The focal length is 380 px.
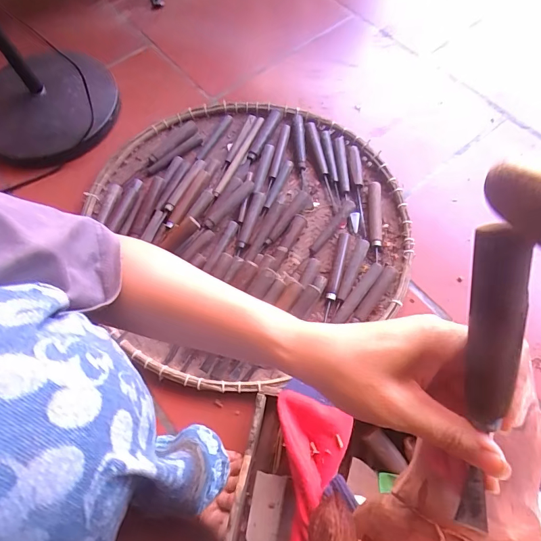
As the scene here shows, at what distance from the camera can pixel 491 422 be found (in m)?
0.193

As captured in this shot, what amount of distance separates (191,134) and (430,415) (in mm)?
631

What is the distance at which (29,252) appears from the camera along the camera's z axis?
0.238 metres

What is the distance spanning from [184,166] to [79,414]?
1.872 ft

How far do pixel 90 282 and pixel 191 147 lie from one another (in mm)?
454

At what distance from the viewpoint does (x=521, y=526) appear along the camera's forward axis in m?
0.214

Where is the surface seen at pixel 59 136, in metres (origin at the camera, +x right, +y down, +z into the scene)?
(-0.365, -0.232, 0.664)

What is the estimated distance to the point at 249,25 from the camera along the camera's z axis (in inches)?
32.07

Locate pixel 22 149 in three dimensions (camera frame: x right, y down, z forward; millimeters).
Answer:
(-438, -213, 678)

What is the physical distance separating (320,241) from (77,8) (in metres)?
0.708

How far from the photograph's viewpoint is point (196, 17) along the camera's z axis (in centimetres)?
87.0

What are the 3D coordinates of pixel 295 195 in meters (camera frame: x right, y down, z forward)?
(0.043, -0.126, 0.649)

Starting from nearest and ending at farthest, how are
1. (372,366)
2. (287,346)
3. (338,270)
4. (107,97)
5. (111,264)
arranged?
1. (372,366)
2. (287,346)
3. (111,264)
4. (338,270)
5. (107,97)

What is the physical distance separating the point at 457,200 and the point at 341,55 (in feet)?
1.148

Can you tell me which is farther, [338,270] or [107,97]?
[107,97]

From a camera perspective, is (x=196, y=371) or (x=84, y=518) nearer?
(x=84, y=518)

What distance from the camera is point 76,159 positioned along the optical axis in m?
0.662

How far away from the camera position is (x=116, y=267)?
30.1 cm

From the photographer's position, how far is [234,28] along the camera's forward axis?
0.826m

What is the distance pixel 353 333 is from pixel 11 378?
0.545 ft

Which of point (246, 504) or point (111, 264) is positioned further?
point (246, 504)

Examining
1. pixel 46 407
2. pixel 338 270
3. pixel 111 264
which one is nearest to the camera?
pixel 46 407

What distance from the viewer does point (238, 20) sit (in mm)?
808
